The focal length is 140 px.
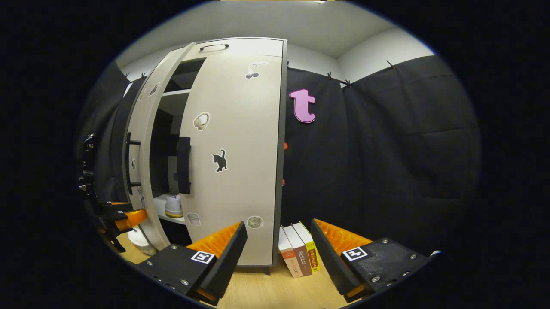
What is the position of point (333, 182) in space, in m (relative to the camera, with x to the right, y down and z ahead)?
(0.402, 0.193, 0.882)

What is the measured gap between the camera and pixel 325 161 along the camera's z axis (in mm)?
872

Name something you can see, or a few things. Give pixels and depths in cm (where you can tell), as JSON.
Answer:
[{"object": "wooden table", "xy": [266, 292]}, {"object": "white shoe", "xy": [174, 206], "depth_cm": 30.9}]

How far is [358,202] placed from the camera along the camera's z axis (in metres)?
0.815

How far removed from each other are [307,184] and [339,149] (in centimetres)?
37.6

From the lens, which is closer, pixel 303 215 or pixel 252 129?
pixel 252 129

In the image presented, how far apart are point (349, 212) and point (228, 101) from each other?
108.3 cm

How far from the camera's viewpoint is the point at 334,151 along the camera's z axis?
894mm

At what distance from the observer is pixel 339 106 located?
0.955 metres

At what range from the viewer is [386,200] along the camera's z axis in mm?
615

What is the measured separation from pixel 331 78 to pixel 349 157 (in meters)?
0.852

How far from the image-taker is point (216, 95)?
0.296 metres

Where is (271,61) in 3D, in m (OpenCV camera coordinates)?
(-0.013, -0.352, 0.335)

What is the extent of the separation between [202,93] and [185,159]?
0.202 m

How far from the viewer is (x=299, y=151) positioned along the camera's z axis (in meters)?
0.833

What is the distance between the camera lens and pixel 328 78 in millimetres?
997
